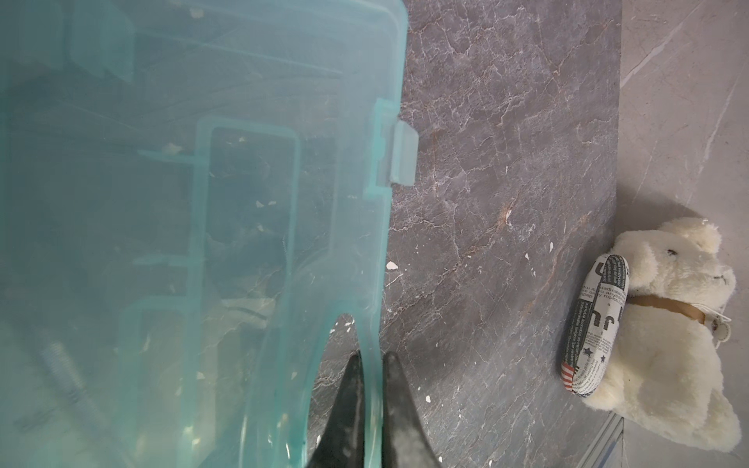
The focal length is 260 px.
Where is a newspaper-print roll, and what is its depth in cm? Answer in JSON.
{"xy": [602, 299], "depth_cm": 29.2}
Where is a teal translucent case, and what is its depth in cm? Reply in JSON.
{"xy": [206, 142], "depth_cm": 10.2}
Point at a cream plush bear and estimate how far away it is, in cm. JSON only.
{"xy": [661, 385], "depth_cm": 28.3}
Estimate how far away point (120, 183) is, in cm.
9.1
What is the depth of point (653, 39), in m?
0.346
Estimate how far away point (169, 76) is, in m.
0.092
